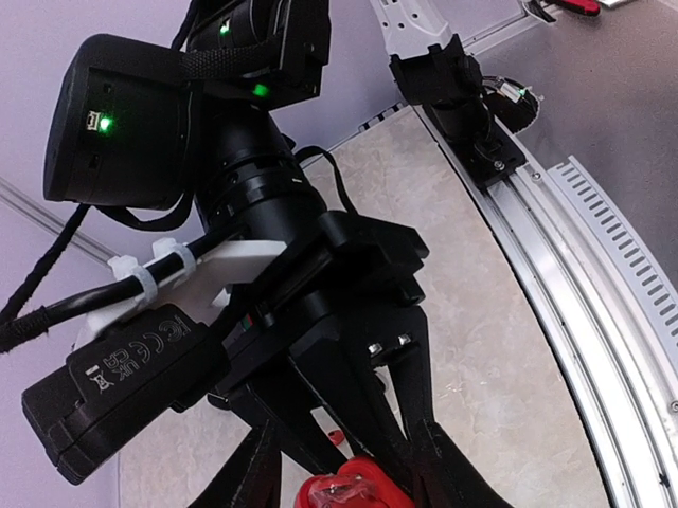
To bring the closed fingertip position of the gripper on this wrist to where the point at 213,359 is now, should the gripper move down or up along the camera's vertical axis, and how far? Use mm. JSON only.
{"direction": "up", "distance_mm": 24}

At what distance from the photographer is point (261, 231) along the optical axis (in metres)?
0.141

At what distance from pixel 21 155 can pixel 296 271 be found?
0.775 metres

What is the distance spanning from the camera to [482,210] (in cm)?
39.7

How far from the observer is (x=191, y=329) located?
8.9cm

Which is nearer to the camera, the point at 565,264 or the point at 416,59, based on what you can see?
the point at 565,264

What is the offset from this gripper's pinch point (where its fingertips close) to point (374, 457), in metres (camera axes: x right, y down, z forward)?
(0.010, 0.016, 0.016)

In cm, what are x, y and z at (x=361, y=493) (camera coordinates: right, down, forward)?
(0.7, 7.8, 10.5)

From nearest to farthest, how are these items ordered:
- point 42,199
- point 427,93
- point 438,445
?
1. point 438,445
2. point 427,93
3. point 42,199

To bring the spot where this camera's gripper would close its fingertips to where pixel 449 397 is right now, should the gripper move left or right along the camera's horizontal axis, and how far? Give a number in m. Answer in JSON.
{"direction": "right", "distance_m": 0.100}

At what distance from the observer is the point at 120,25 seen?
0.433 meters

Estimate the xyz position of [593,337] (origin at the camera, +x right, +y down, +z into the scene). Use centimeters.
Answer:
(22.0, 7.1, 26.8)

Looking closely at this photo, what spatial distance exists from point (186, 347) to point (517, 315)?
31.2 cm

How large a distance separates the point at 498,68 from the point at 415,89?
0.723 feet

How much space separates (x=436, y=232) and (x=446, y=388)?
0.580 ft

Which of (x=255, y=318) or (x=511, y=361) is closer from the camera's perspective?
(x=255, y=318)

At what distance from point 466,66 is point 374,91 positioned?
0.296 meters

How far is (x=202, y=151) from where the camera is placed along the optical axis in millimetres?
160

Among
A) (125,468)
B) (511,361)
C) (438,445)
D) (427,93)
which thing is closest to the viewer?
(438,445)

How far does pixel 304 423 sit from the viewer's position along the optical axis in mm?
131

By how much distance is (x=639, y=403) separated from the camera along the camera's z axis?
217mm

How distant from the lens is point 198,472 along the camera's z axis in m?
0.427

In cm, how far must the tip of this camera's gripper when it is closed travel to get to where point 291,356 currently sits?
3.2

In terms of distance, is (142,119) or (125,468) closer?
(142,119)

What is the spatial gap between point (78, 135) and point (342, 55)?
53.6cm

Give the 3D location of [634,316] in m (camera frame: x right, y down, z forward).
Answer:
(0.255, 0.054, 0.252)

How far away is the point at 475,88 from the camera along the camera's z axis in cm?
36.0
